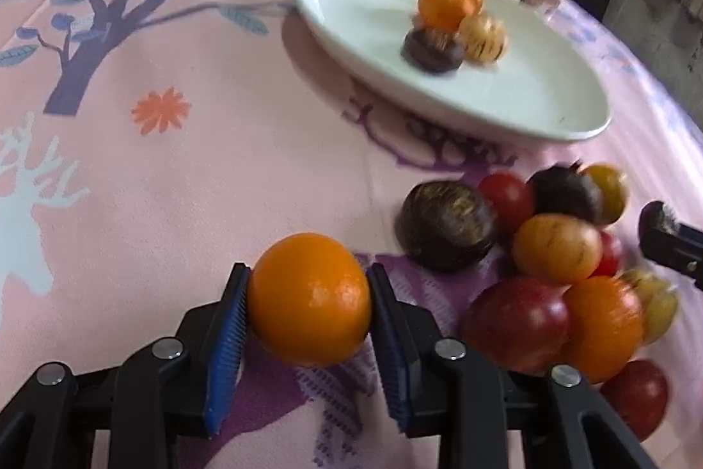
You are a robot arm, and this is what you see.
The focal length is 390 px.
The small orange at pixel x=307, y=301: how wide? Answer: 1.3 inches
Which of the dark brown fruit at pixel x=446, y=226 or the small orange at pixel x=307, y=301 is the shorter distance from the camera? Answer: The small orange
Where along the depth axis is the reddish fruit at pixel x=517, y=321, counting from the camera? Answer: 4.5 inches
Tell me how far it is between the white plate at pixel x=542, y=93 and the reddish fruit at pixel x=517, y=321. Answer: 9.0 inches
